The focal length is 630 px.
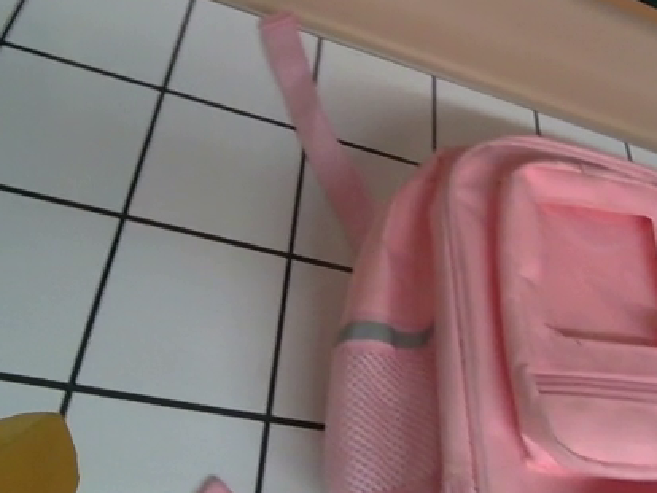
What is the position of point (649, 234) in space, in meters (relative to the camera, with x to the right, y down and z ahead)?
(0.171, -0.006, 0.323)

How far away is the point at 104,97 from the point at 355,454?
0.891 feet

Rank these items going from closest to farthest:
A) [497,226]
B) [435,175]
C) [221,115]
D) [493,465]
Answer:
[493,465] < [497,226] < [435,175] < [221,115]

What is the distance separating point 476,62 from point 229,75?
0.215 meters

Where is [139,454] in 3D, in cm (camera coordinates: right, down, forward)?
(-9.1, 10.0, 31.6)

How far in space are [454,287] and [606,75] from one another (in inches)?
13.79

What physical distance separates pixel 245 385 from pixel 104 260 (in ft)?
0.341

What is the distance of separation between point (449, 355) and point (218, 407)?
134 millimetres

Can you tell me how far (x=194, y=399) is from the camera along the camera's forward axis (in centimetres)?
33.6

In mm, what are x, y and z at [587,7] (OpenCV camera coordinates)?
(204, -189, 473)

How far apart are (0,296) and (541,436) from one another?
26.8 cm

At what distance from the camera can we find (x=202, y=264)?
0.372 metres

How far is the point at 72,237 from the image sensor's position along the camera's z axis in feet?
1.165

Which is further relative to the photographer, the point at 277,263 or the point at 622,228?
the point at 277,263

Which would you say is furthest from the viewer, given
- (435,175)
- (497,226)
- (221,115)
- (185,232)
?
(221,115)

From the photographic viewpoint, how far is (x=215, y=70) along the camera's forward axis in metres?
0.443

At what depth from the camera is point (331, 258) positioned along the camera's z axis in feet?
1.321

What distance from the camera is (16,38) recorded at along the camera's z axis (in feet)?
1.322

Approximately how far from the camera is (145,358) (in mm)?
337

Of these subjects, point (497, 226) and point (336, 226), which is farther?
point (336, 226)

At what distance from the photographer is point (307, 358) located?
1.203ft

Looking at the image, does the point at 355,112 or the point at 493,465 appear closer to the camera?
the point at 493,465

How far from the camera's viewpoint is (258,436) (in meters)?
0.338
